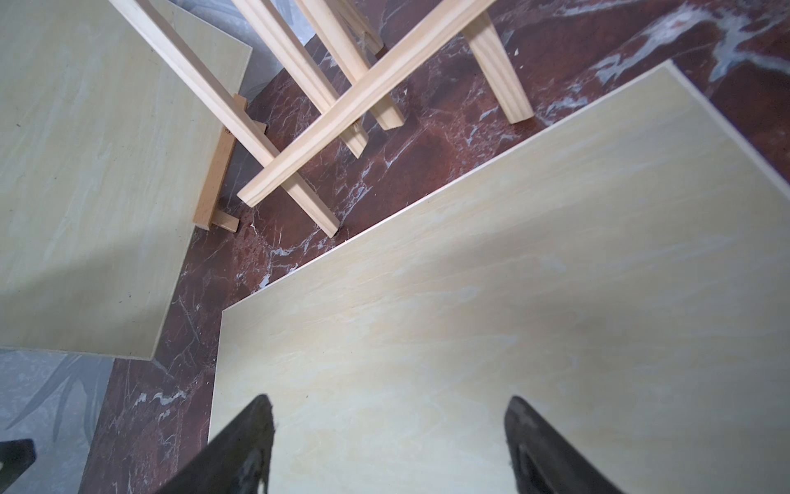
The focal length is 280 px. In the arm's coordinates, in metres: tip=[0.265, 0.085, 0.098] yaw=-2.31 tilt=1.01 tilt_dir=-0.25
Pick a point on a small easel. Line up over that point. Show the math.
Small easel: pixel (210, 217)
Where the gripper would land: (474, 393)
Offset right in the image ≈ -0.328 m
Offset up in the image ≈ 0.185 m
Image right, in the arm's axes = (cos(yaw), sin(yaw)) = (cos(-2.31), sin(-2.31)) = (-0.674, -0.739)
Image up, in the arm's axes = (-sin(yaw), cos(yaw)) = (0.739, -0.674)
Move = offset right × image right + offset up × image up = -0.328 × (-0.674, -0.739) + 0.185 × (0.739, -0.674) = (0.358, 0.118) m
Target = tip + move = (0.265, 0.085) + (0.358, 0.118) = (0.623, 0.203) m
Distance to move = √(0.358² + 0.118²) = 0.377 m
Lined up before the move (within 0.02 m)? 0.377 ≥ 0.02, so no
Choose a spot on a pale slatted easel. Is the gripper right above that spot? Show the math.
Pale slatted easel: pixel (399, 62)
Where the gripper would land: (474, 393)
Offset right in the image ≈ 0.003 m
Offset up in the image ≈ 0.160 m
Image right, in the arm's axes = (cos(yaw), sin(yaw)) = (cos(-2.31), sin(-2.31)) = (-0.674, -0.739)
Image up, in the arm's axes = (-sin(yaw), cos(yaw)) = (0.739, -0.674)
Move = offset right × image right + offset up × image up = 0.003 × (-0.674, -0.739) + 0.160 × (0.739, -0.674) = (0.116, -0.110) m
Target = tip + move = (0.265, 0.085) + (0.116, -0.110) = (0.381, -0.025) m
Distance to move = √(0.116² + (-0.110)²) = 0.160 m
Lined up (within 0.02 m)? 0.160 ≥ 0.02, so no
